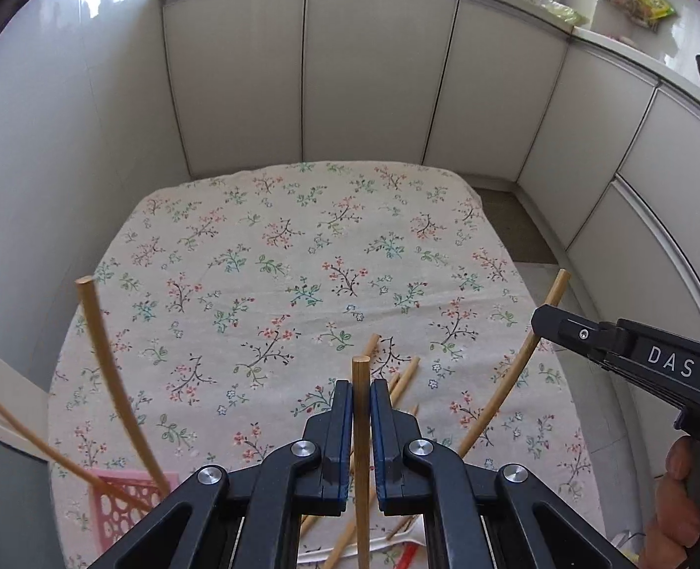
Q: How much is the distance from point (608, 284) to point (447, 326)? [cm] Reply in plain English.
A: Going straight from point (608, 284) to point (447, 326) covers 66.3cm.
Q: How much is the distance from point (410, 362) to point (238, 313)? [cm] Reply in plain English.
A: Going straight from point (410, 362) to point (238, 313) covers 18.9cm.
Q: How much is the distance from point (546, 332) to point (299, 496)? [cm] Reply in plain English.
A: Going straight from point (546, 332) to point (299, 496) covers 14.7cm.
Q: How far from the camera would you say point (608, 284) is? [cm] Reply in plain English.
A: The depth of point (608, 284) is 61.1cm.
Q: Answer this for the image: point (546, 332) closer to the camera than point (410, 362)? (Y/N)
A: Y
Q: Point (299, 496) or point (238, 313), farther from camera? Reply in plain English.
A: Depth comparison of point (299, 496) and point (238, 313): the farther is point (238, 313).
